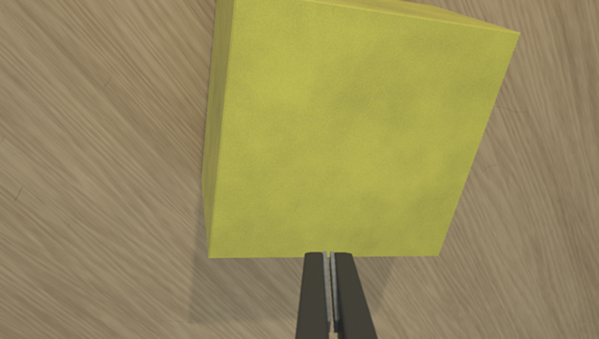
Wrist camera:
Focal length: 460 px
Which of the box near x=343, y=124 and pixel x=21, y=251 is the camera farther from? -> Pixel x=21, y=251
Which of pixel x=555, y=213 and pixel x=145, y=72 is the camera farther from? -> Pixel x=555, y=213
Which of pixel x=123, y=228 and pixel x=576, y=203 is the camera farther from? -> Pixel x=576, y=203
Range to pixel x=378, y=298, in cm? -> 43.8 centimetres
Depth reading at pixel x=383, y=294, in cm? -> 43.7 centimetres
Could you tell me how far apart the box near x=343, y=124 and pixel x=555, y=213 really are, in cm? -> 31.0 centimetres
